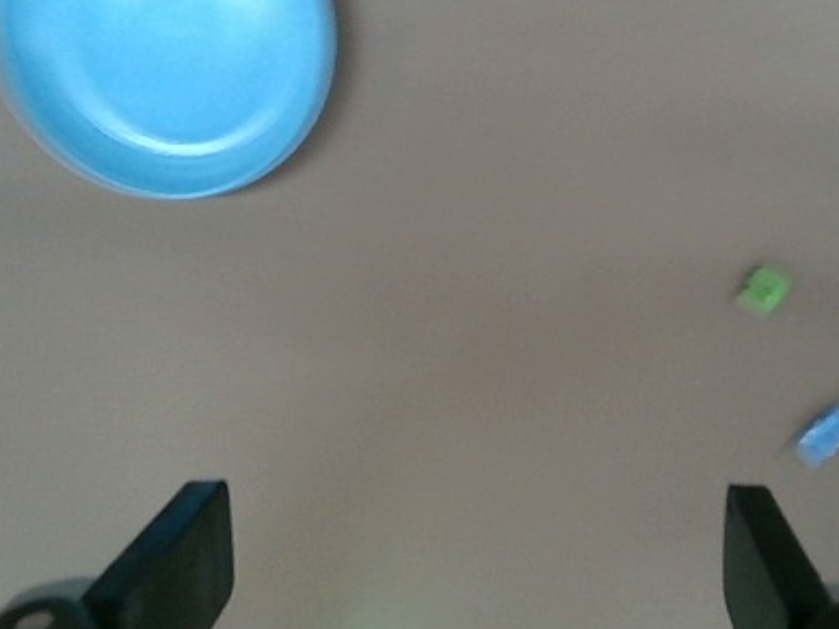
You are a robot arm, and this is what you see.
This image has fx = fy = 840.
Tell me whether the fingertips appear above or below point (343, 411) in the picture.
below
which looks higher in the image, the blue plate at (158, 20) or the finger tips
the blue plate at (158, 20)
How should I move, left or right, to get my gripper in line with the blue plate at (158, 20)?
left
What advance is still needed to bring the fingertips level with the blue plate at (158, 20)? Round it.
14 inches
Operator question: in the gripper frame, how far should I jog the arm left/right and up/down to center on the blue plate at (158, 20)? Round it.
left 8 inches; up 6 inches
